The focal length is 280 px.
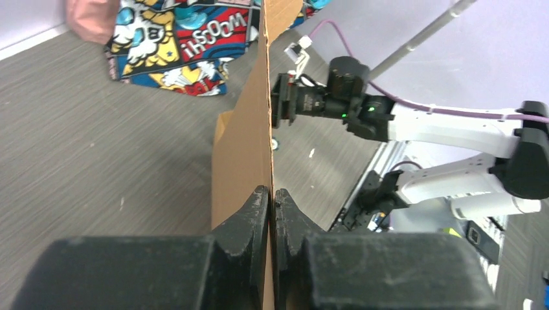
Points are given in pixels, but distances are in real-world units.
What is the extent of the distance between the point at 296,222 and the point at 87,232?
51.4 cm

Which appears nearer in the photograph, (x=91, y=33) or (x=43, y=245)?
(x=43, y=245)

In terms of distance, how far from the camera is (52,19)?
537 mm

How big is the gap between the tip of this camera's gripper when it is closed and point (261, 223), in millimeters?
51

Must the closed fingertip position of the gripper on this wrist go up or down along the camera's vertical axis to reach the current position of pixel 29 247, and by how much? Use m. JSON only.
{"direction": "down", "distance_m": 0.126}

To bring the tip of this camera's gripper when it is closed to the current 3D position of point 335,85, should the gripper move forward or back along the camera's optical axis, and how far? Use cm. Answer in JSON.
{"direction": "forward", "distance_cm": 33.6}

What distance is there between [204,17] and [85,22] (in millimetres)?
238

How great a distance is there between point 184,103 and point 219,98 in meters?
0.084

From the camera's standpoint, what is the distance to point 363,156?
2.687ft

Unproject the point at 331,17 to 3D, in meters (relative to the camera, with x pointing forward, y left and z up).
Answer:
(0.791, -0.163, 0.396)

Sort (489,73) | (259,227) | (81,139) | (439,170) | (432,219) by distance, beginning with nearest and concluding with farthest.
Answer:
1. (259,227)
2. (81,139)
3. (439,170)
4. (489,73)
5. (432,219)

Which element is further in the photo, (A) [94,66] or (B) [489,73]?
(B) [489,73]

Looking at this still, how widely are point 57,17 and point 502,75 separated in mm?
976

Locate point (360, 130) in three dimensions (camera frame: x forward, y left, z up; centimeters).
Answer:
(50.9, -15.8, 4.9)

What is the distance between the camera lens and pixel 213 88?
2.137 feet

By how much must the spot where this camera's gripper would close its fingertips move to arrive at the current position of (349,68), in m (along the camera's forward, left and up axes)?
(0.323, -0.130, 0.167)

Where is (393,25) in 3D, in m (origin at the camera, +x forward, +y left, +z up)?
(0.717, -0.309, 0.340)

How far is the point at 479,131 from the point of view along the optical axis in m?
0.416

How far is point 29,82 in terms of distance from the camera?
0.501 meters

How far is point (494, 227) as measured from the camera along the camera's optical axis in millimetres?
993

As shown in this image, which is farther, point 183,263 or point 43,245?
point 43,245

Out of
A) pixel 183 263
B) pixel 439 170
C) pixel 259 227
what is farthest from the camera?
pixel 439 170

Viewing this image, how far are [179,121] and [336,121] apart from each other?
436 millimetres

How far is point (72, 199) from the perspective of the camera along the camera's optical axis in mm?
478

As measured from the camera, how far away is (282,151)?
0.697m

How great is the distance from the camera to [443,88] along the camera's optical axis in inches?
29.60

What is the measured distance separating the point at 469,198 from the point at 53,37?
3.807ft
